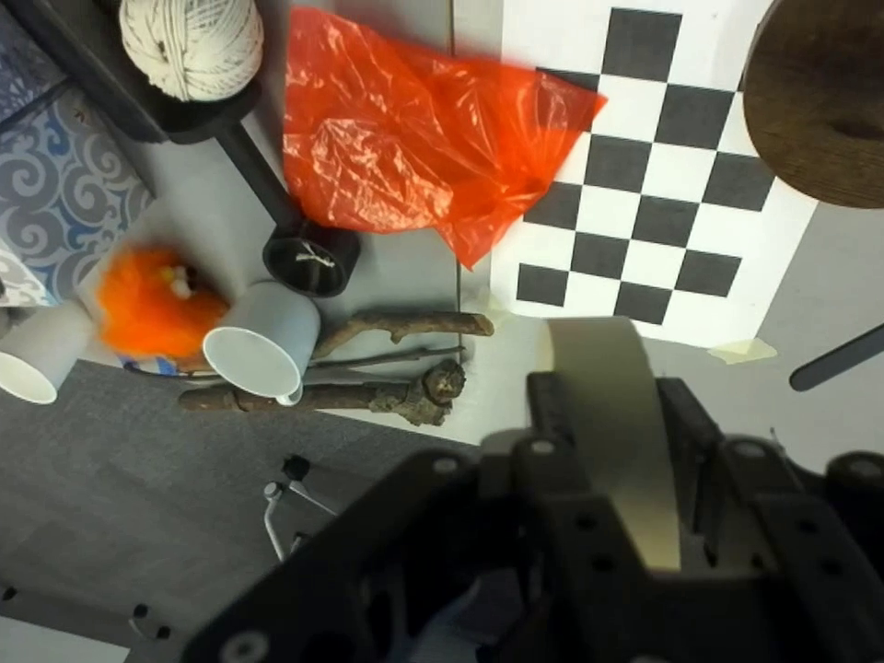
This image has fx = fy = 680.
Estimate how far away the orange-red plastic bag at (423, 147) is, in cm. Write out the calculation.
Physical size: about 18.3 cm
Edge pixels: (285, 108), (550, 183)
Size in pixels = sqrt((550 - 285)^2 + (183 - 108)^2) = 275 px
Distance = focal length * physical size / size in pixels = 680 * 18.3 / 275 = 45.3 cm
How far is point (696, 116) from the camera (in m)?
0.418
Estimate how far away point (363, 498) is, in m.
0.111
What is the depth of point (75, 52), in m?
0.437
